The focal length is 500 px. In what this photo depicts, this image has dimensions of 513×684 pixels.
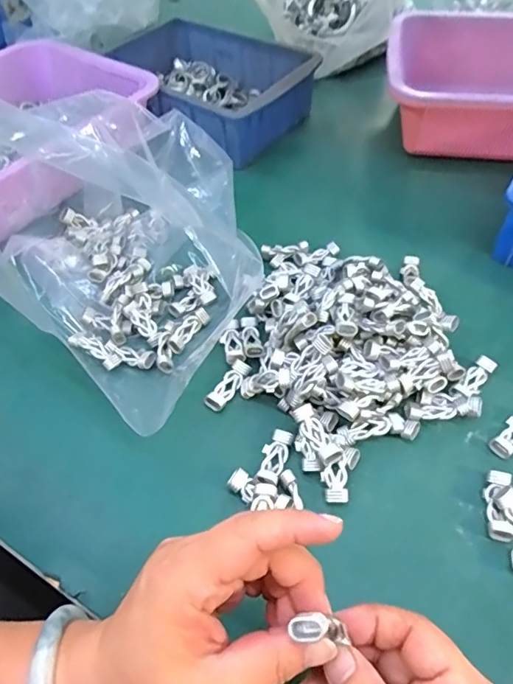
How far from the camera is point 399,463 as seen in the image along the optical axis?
349 mm

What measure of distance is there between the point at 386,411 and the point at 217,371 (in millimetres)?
133

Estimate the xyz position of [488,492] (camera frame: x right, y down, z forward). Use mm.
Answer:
(153, 100, 330)

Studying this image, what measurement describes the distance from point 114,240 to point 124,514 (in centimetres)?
25.4

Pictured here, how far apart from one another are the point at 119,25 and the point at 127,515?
2.008 feet

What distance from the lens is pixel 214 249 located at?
17.77 inches

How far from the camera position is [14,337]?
0.42 meters

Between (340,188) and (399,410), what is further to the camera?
(340,188)

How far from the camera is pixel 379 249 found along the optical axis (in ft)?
1.62

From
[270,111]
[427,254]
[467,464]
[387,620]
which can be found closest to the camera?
[387,620]

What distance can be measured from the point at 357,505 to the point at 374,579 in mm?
44

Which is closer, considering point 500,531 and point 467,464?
point 500,531

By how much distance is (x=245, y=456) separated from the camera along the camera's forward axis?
35.2 centimetres

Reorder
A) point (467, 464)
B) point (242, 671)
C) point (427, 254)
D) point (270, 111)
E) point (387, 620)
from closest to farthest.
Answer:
point (242, 671)
point (387, 620)
point (467, 464)
point (427, 254)
point (270, 111)

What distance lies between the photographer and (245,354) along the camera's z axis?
0.40 meters

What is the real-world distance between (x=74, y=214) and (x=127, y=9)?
33.3 centimetres

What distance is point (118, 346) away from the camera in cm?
40.9

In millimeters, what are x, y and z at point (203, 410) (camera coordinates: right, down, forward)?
(-41, 52, 379)

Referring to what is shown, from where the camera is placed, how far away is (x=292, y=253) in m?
0.47

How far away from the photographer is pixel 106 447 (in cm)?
36.4

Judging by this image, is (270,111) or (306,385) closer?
(306,385)

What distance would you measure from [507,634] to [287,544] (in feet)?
0.56

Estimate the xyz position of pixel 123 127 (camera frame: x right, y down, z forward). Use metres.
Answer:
(-0.100, -0.160, 0.374)
